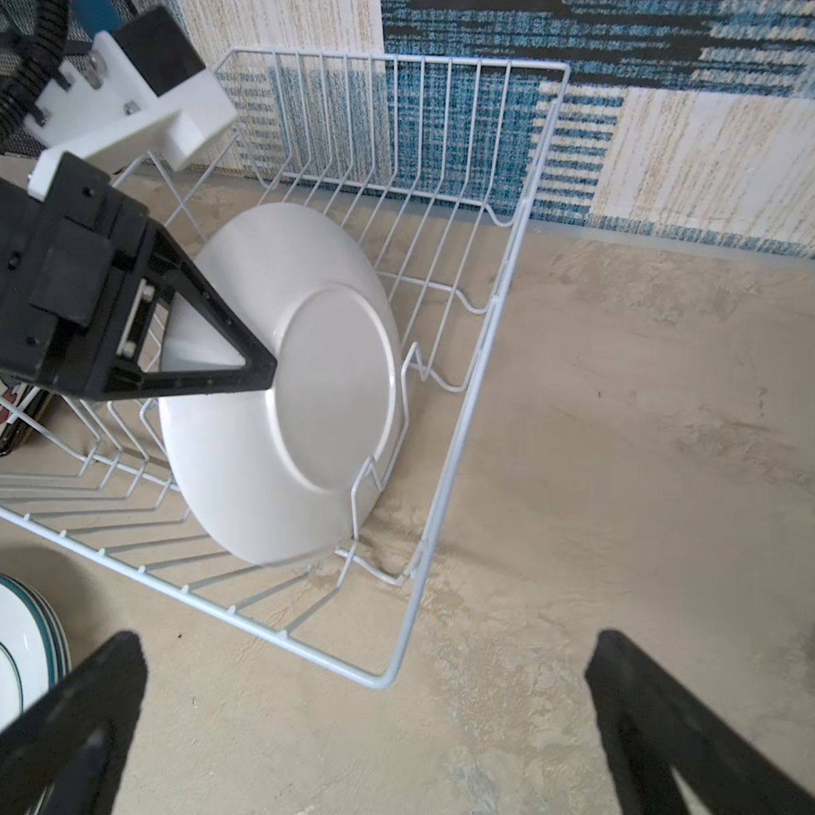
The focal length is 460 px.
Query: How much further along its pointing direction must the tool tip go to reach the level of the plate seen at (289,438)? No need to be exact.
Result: ~0.14m
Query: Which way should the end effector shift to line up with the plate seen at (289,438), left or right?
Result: Left
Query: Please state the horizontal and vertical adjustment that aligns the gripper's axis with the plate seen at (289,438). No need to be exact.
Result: Left: 0.04m; down: 0.03m
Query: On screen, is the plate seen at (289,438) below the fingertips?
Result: No
